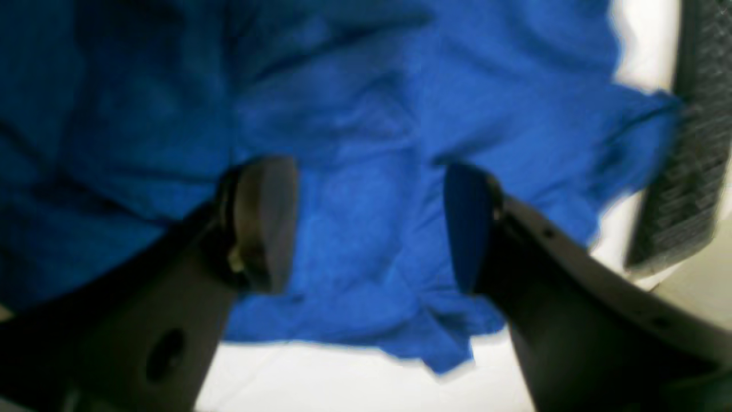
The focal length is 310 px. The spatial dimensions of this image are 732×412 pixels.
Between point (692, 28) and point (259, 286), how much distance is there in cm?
41.4

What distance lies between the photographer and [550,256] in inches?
2.62

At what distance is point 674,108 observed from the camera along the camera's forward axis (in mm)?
302

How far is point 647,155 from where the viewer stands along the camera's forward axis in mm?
314

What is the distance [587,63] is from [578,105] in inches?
1.32

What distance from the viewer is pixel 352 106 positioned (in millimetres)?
210

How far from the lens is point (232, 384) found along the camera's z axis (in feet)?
0.96

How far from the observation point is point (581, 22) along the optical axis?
0.760ft

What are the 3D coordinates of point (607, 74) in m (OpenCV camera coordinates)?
(0.205, -0.113, 0.265)

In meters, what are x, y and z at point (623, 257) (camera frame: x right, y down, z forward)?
(0.337, 0.067, 0.408)

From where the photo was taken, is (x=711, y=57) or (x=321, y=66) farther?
(x=711, y=57)

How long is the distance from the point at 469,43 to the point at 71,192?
26.7cm

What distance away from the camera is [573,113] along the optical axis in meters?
0.27

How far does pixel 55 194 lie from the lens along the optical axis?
0.594ft

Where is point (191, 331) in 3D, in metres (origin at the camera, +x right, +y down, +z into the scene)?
(-0.039, 0.028, 0.070)

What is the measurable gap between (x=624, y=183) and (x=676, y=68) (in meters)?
0.12

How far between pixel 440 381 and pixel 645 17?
44.6 cm

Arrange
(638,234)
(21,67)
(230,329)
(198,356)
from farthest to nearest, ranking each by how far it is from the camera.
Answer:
(638,234) > (230,329) > (21,67) > (198,356)

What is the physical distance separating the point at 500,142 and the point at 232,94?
0.21 metres

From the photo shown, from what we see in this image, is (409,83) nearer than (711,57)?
Yes

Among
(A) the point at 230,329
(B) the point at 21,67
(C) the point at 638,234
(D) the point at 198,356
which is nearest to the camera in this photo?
(D) the point at 198,356

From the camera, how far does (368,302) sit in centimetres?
31.0

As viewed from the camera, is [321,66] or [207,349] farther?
[321,66]
